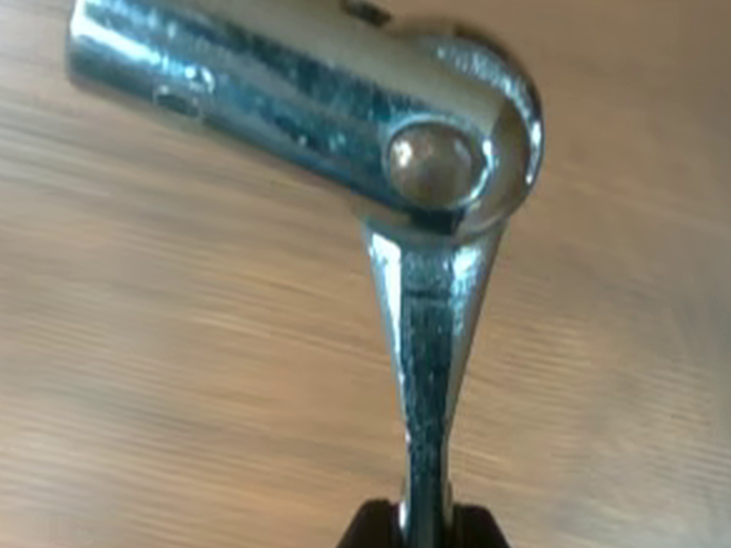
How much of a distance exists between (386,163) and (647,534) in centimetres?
18.1

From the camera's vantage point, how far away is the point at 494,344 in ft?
0.662

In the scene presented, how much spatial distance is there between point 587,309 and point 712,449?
0.050 metres

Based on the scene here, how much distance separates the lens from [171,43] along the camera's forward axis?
0.062 metres

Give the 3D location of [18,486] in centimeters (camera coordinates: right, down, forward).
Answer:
(-9.0, 5.6, 22.1)

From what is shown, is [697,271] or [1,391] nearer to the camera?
[697,271]

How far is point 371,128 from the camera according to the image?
6.3cm

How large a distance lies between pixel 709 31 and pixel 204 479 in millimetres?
167

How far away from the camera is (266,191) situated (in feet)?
0.647

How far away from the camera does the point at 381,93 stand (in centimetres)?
6.3

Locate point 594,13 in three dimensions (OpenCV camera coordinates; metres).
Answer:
(0.053, -0.060, 0.181)

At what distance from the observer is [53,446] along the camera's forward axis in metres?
0.218

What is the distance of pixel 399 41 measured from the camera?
0.064 m

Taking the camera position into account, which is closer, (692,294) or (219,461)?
(692,294)

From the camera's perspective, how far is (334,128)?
0.209 feet

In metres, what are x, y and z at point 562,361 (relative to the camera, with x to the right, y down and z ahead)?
(0.050, 0.022, 0.202)

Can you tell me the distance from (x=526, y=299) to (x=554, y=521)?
0.061 m

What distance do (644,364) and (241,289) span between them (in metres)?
0.102

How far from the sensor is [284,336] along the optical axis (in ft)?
0.675
